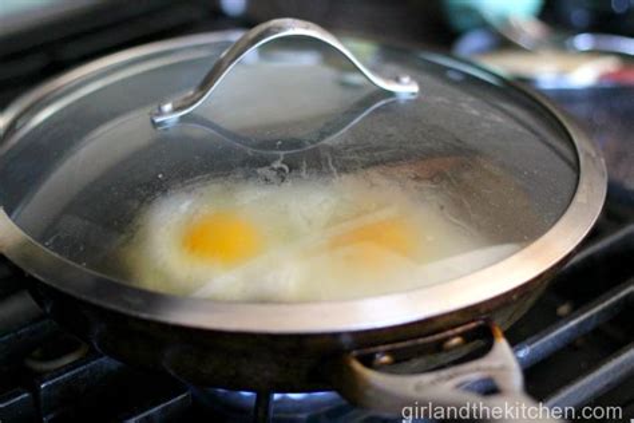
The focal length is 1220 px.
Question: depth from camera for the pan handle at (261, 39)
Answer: 58.8 centimeters

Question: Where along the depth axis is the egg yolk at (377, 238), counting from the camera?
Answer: 54.2 centimeters

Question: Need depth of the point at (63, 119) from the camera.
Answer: 63.8 centimeters

